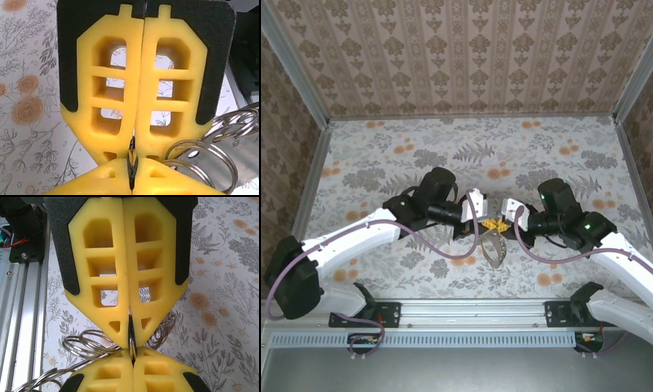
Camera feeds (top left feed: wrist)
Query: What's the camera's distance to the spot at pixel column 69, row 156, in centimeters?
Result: 32.1 centimeters.
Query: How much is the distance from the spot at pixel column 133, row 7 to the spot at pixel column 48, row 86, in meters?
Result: 0.309 meters.
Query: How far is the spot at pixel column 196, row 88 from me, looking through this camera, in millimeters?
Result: 91 millimeters.
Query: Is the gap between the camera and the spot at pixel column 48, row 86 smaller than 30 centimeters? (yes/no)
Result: No.
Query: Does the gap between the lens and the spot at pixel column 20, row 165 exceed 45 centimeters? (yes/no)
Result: No.
